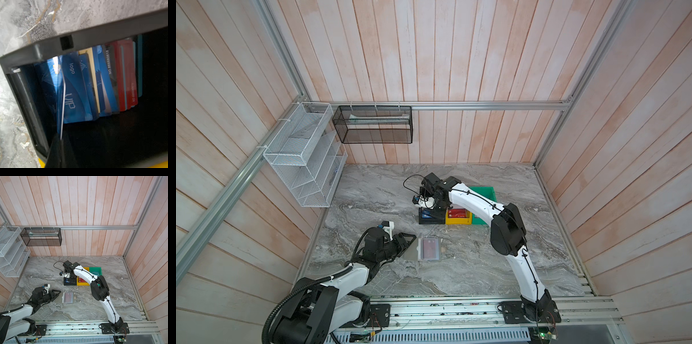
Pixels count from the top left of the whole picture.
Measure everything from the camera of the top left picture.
point column 119, row 55 z-depth	13 cm
distance from camera to point column 113, row 97	15 cm
camera range to point column 4, row 119	12 cm
estimated depth of point column 15, row 113	13 cm
depth reading for point column 132, row 69	15 cm
viewer distance to point column 93, row 14	13 cm
point-to-point distance point column 129, row 110–point column 113, row 97	3 cm
